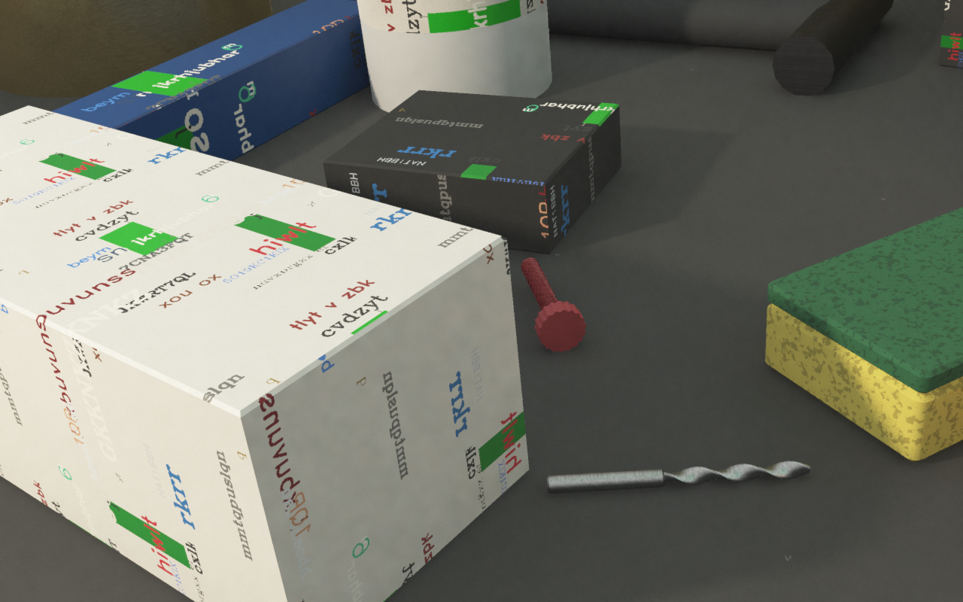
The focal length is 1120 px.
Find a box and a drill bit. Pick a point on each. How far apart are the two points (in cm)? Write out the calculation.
Box: pixel (486, 162), depth: about 39.1 cm
Drill bit: pixel (665, 477), depth: about 27.4 cm
Gap across the image: about 10.1 cm
Depth gap = 39.1 - 27.4 = 11.7 cm
Straight-line distance = sqrt(gap across the image^2 + depth gap^2) = sqrt(10.1^2 + 11.7^2) = 15.5 cm
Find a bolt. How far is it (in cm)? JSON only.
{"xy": [554, 315], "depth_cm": 32.6}
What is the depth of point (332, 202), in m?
0.276
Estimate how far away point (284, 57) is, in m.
0.501
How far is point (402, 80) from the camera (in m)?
0.505
